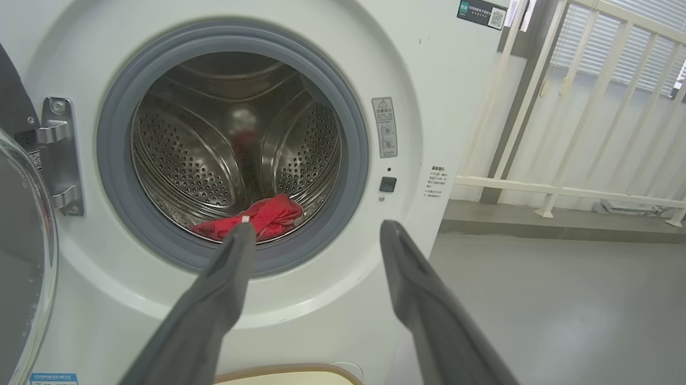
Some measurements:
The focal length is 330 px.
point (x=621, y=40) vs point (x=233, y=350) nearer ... point (x=233, y=350)
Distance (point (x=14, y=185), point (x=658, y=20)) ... 223 cm
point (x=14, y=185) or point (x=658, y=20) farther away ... point (x=658, y=20)
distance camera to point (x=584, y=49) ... 145 cm
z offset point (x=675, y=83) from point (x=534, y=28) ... 22 cm
